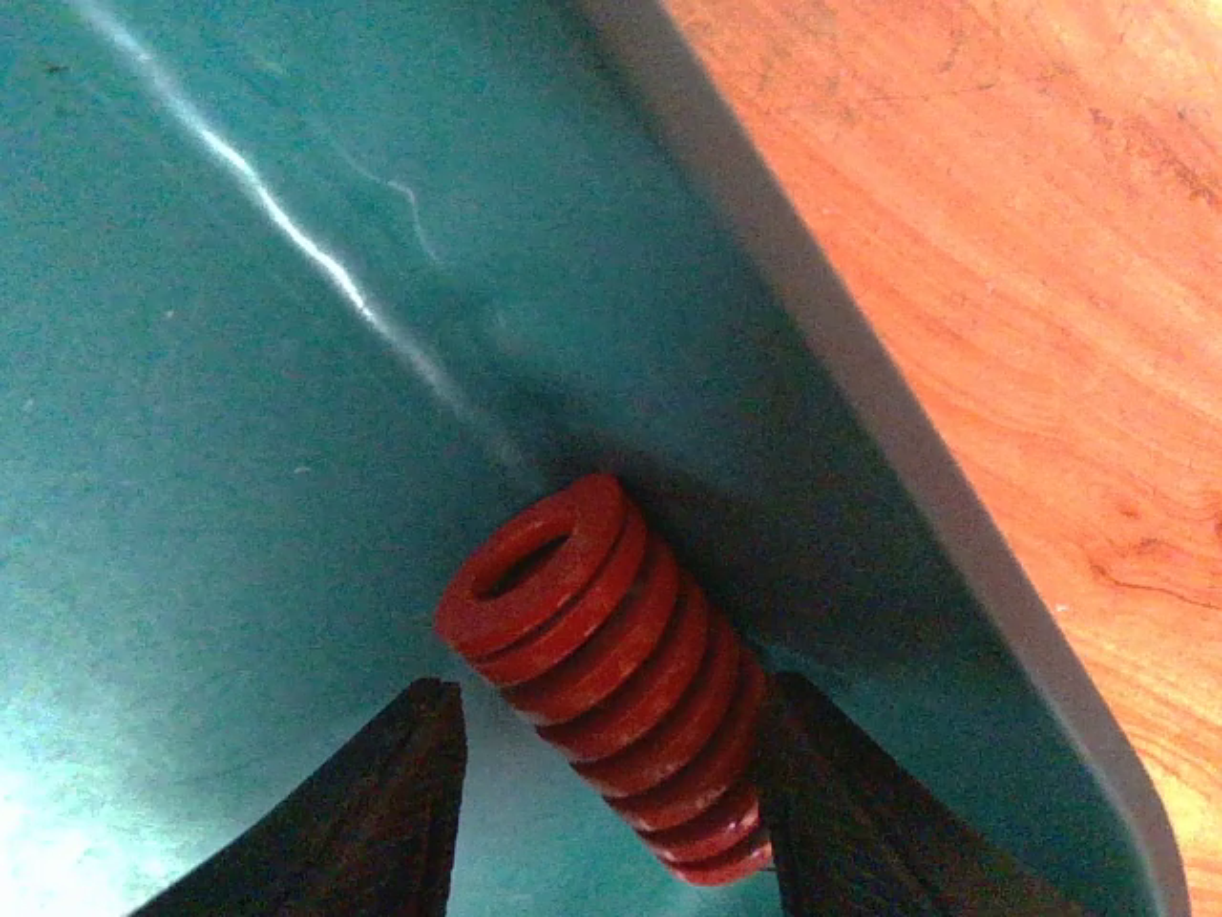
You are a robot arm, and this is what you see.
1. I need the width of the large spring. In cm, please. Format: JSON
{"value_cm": 2.6}
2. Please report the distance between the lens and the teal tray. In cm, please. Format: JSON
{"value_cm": 9.2}
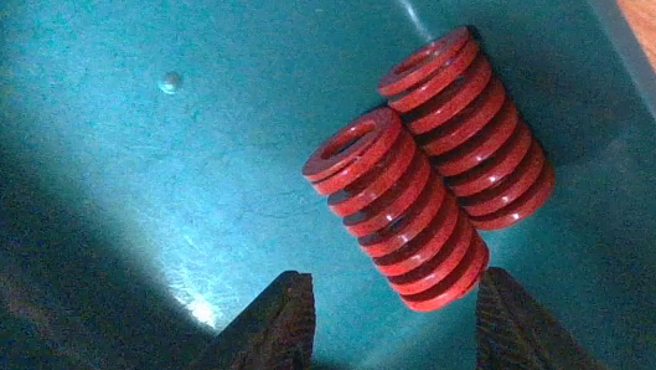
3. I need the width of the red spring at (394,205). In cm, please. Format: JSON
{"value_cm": 2.8}
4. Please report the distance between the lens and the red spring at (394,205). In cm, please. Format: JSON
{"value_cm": 12.3}
